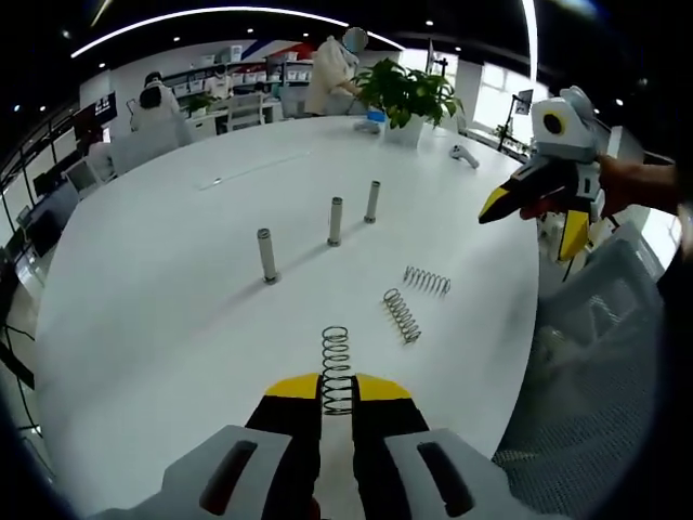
Q: how far between point (467, 369) and the end pin near (265, 255)
Use a full sentence.
A: A string stretched from point (467, 369) to the end pin near (265, 255) would measure 207 millimetres.
Q: Can you see whether point (363, 99) or the spring near (337, 351) is farther from the camera? Use a full sentence.
A: In terms of distance to the camera, between point (363, 99) and the spring near (337, 351) the larger belongs to point (363, 99).
Q: How far is the spring near (337, 351) to point (363, 99)? Use a full sentence.
A: The estimated distance from point (363, 99) to the spring near (337, 351) is 868 millimetres.
Q: What depth would a depth sensor at the camera report for the end pin near (265, 255)? Use a full sentence.
A: The distance between the lens and the end pin near (265, 255) is 195 millimetres.
Q: Okay, how far behind point (415, 387) does point (478, 119) sit? Use a full sentence.
A: From the viewpoint, point (478, 119) is farther than point (415, 387) by approximately 3366 millimetres.
